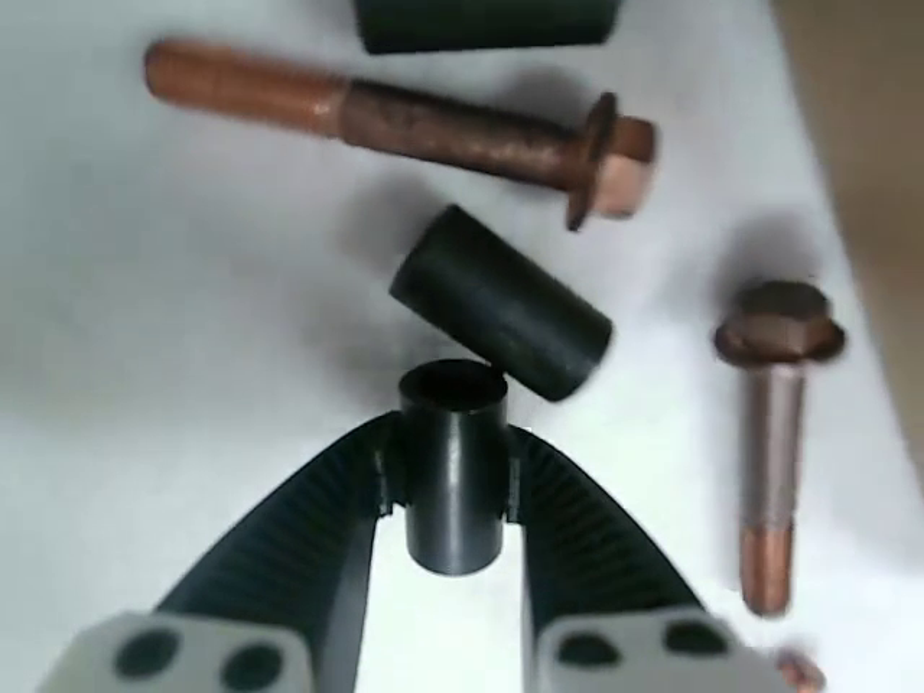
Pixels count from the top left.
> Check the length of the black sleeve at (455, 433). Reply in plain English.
About 0.038 meters, I think.
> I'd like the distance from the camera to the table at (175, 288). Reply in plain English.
Estimated at 0.115 meters.
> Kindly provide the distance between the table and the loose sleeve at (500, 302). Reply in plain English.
Straight line: 0.058 meters.
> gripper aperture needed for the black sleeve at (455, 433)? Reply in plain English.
Looks like 0.021 meters.
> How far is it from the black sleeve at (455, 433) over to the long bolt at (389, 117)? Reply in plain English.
That's roughly 0.050 meters.
